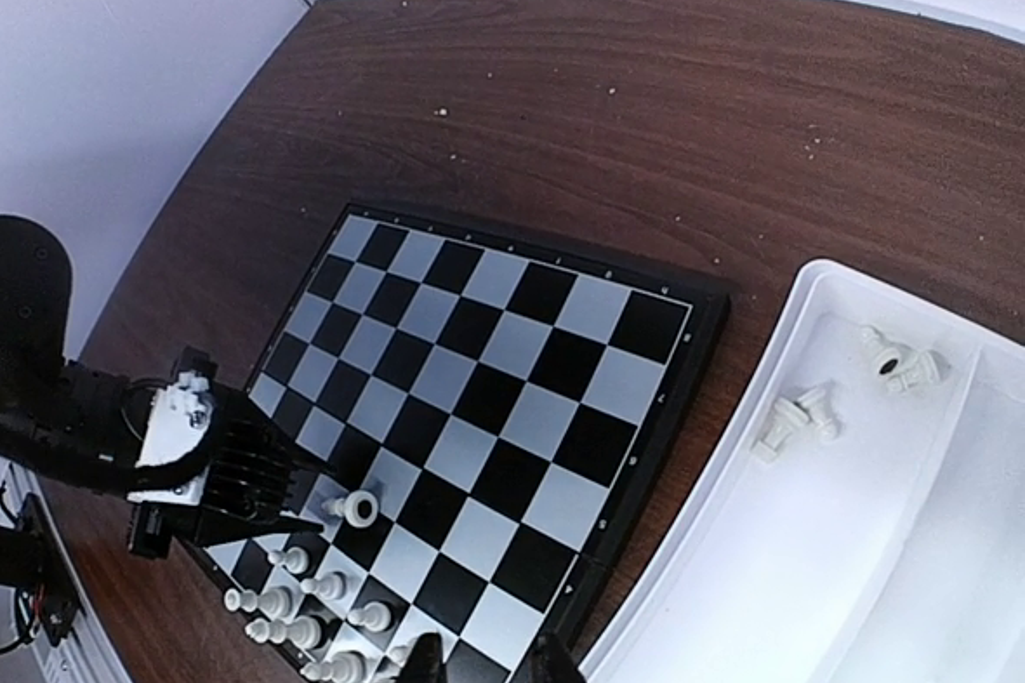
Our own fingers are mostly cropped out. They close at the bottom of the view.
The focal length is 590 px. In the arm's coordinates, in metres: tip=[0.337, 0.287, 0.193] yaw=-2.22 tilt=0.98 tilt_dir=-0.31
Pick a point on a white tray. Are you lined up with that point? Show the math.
White tray: pixel (826, 610)
Where the gripper would land if it went straight down: (665, 633)
Gap right in the image ~ 0.071 m
Gap up in the image ~ -0.001 m
Image right, in the arm's axes = (cos(yaw), sin(yaw)) = (cos(-2.22), sin(-2.22)) = (-0.605, -0.797)
Image up, in the arm's axes = (-sin(yaw), cos(yaw)) = (0.797, -0.605)
Move = gap right * image right + gap up * image up = 0.071 * (-0.605, -0.797) + (-0.001) * (0.797, -0.605) = (-0.044, -0.056) m
Target = tip + move = (0.337, 0.287) + (-0.044, -0.056) = (0.293, 0.231) m
Length of the move = sqrt((-0.044)**2 + (-0.056)**2) = 0.071 m
Lined up (within 0.02 m)? 0.071 >= 0.02, so no
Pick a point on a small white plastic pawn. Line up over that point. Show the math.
Small white plastic pawn: pixel (813, 400)
Where the gripper would land if it went straight down: (665, 633)
Gap right in the image ~ 0.079 m
Gap up in the image ~ 0.089 m
Image right, in the arm's axes = (cos(yaw), sin(yaw)) = (cos(-2.22), sin(-2.22)) = (-0.605, -0.797)
Image up, in the arm's axes = (-sin(yaw), cos(yaw)) = (0.797, -0.605)
Move = gap right * image right + gap up * image up = 0.079 * (-0.605, -0.797) + 0.089 * (0.797, -0.605) = (0.023, -0.117) m
Target = tip + move = (0.337, 0.287) + (0.023, -0.117) = (0.360, 0.170) m
Length of the move = sqrt(0.023**2 + (-0.117)**2) = 0.119 m
Lined up before the move (within 0.02 m)? 0.119 >= 0.02, so no
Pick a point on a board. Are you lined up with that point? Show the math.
Board: pixel (497, 383)
Where the gripper would land if it went straight down: (665, 633)
Gap right in the image ~ -0.070 m
Gap up in the image ~ 0.130 m
Image right, in the arm's axes = (cos(yaw), sin(yaw)) = (cos(-2.22), sin(-2.22)) = (-0.605, -0.797)
Image up, in the arm's axes = (-sin(yaw), cos(yaw)) = (0.797, -0.605)
Move = gap right * image right + gap up * image up = -0.070 * (-0.605, -0.797) + 0.130 * (0.797, -0.605) = (0.146, -0.023) m
Target = tip + move = (0.337, 0.287) + (0.146, -0.023) = (0.483, 0.264) m
Length of the move = sqrt(0.146**2 + (-0.023)**2) = 0.148 m
Lined up (within 0.02 m)? 0.148 >= 0.02, so no
